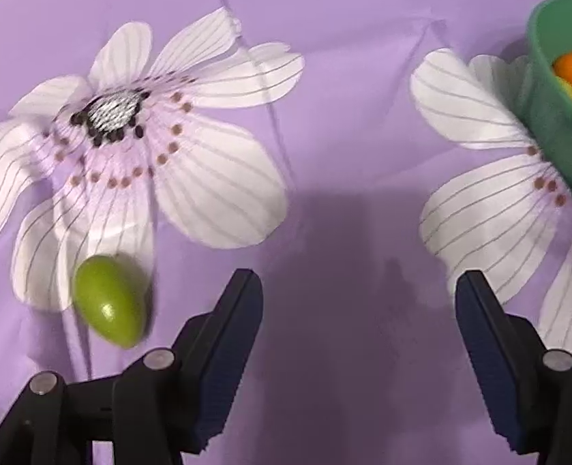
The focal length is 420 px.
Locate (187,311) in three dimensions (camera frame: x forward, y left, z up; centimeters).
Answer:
(19.8, 4.9, -3.9)

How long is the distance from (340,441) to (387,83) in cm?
19.9

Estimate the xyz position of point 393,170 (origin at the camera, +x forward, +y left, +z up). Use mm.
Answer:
(223, -59, 34)

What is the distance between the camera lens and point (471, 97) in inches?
8.44

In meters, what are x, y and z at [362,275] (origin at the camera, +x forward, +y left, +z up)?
(0.202, -0.037, -0.022)

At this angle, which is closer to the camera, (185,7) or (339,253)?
(339,253)

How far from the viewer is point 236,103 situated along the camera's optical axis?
23.1 centimetres

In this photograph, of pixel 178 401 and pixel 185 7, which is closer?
pixel 178 401

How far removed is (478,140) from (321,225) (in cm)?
9.9

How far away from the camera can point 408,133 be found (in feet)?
0.744

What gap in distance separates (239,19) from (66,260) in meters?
0.214

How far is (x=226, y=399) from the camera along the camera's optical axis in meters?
0.088

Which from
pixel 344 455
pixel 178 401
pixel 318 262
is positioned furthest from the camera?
pixel 318 262

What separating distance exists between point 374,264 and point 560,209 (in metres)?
0.100

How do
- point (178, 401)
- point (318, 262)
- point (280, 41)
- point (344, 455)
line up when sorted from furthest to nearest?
point (280, 41), point (318, 262), point (344, 455), point (178, 401)

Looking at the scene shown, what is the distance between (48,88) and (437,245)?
0.292 meters

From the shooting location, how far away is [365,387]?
0.583 feet

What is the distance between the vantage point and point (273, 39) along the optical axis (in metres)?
0.269

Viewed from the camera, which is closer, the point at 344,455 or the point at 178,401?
the point at 178,401

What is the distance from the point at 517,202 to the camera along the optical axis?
194mm

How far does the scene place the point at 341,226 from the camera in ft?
0.705

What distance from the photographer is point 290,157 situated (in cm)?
23.5

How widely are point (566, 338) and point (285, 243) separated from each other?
0.500ft
